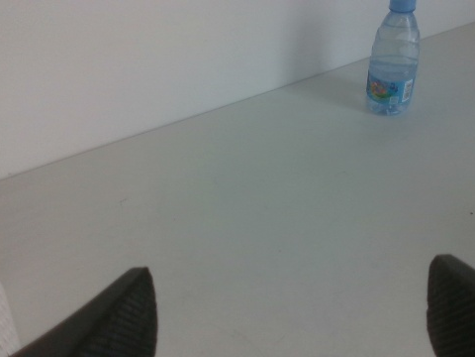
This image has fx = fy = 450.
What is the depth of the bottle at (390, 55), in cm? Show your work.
True span ≈ 5.9 cm
Edges: (372, 53), (417, 60)
Span in the image = √((417 − 372)² + (60 − 53)²) = 46 px
Depth = focal length × true span / span in the image = 450 × 5.9 / 46 = 57.7 cm
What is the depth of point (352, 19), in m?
0.684
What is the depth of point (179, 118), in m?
0.654
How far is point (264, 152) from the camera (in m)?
0.607
